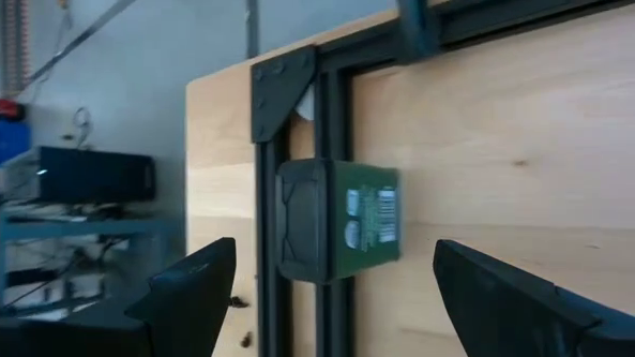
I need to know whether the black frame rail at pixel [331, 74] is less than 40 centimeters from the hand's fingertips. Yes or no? Yes.
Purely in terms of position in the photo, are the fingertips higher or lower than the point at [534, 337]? Higher.
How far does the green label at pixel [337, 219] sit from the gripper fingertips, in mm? About 52 millimeters.
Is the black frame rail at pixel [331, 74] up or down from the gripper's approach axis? Up.
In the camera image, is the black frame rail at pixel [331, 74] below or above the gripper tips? Above.
